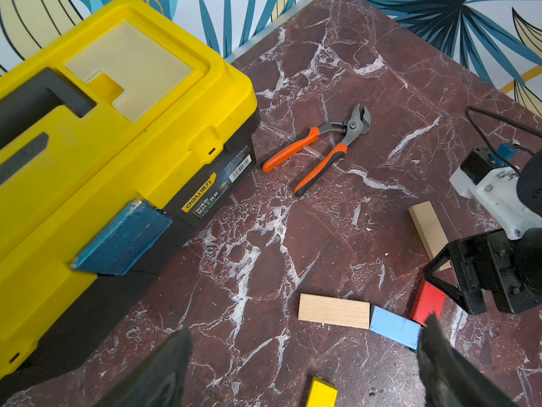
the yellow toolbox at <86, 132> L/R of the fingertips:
left
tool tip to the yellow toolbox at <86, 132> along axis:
13.4 centimeters
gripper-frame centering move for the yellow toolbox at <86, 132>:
left 17.2 centimeters, then up 4.4 centimeters
